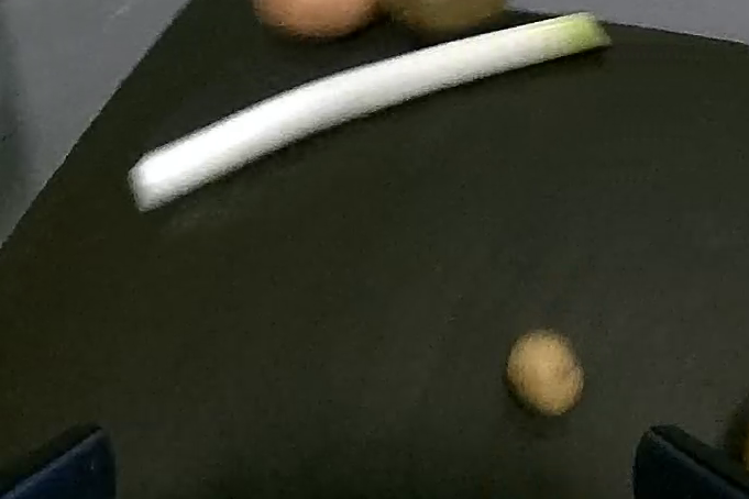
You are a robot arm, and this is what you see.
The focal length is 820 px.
**Question:** If the image were rotated 180 degrees, which side of the leek would the small tan fruit seen at column 543, row 373 be on, left or right?
**Answer:** Left.

**Question:** From the camera's view, to catch the leek before it topples sideways into the small tan fruit seen at column 543, row 373, put the support on its right or left side?
**Answer:** Right.

